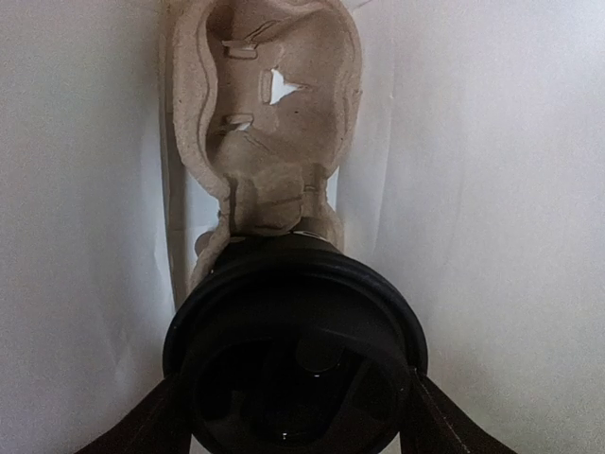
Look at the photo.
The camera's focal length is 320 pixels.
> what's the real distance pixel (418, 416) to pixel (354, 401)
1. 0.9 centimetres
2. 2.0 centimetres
2
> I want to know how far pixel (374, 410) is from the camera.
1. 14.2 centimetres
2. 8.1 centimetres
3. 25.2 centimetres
2
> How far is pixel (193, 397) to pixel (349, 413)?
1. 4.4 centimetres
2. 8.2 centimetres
1
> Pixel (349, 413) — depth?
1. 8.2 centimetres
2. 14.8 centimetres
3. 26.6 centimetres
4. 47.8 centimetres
1
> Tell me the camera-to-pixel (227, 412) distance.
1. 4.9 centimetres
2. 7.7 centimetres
2
